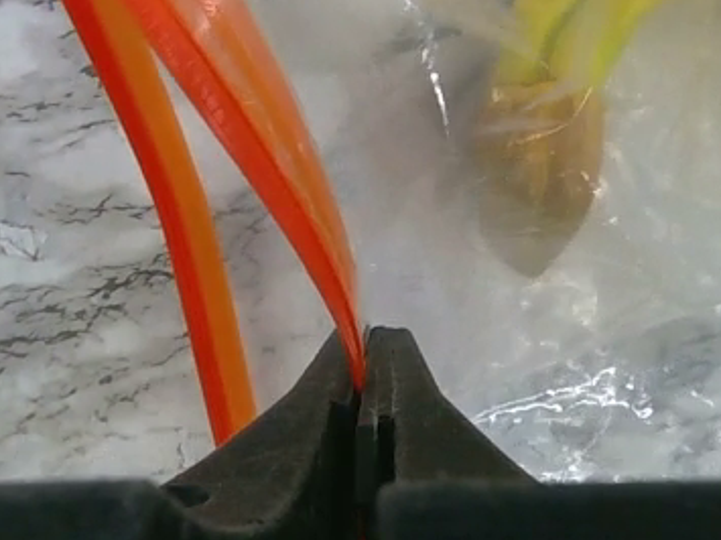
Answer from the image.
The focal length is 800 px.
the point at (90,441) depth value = 20.1 centimetres
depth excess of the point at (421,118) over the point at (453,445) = 11.2 centimetres
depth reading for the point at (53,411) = 19.8 centimetres
